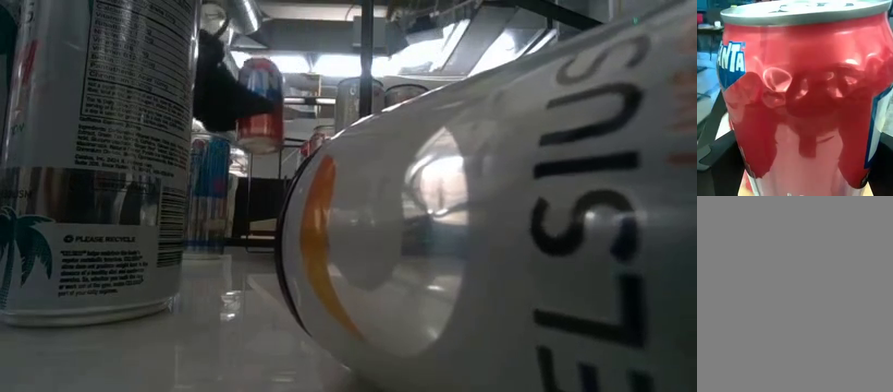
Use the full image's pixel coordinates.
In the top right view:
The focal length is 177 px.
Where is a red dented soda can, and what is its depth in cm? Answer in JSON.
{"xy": [808, 92], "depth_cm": 5.0}
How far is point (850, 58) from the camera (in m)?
0.049
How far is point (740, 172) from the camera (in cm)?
9.2
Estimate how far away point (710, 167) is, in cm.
6.0
